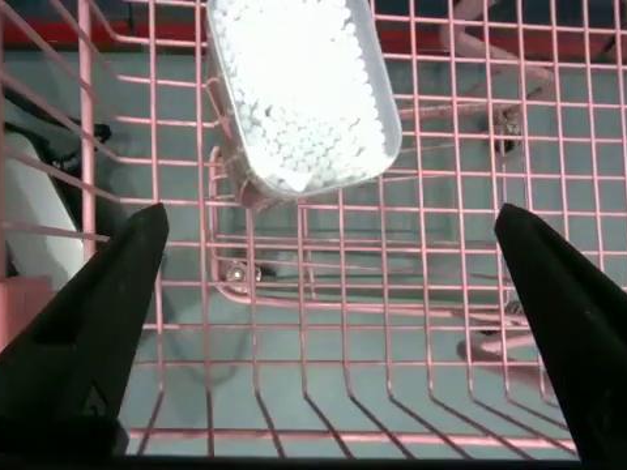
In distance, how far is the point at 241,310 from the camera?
0.835 meters

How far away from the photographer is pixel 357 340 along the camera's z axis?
887 mm

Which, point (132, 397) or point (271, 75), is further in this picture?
point (132, 397)

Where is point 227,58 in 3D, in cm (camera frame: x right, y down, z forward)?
(-3.6, -7.2, 17.4)

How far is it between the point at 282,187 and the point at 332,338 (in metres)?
0.713

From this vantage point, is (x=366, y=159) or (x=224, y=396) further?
(x=224, y=396)

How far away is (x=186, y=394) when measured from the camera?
0.816 metres

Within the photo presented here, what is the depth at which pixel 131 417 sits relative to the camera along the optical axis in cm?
79.3

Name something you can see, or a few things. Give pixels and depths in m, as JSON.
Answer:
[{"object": "box", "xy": [301, 92], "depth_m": 0.179}]

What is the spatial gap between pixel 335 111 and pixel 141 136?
2.461 ft

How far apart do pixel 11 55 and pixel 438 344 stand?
39.54 inches

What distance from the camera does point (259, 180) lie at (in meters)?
0.181

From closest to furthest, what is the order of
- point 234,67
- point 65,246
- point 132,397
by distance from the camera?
point 234,67 < point 65,246 < point 132,397

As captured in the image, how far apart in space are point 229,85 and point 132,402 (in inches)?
31.03

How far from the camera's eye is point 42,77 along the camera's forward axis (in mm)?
787

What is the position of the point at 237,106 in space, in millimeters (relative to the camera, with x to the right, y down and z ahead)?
(-32, -53, 176)

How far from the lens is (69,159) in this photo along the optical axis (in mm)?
668

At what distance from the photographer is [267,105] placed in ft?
0.583
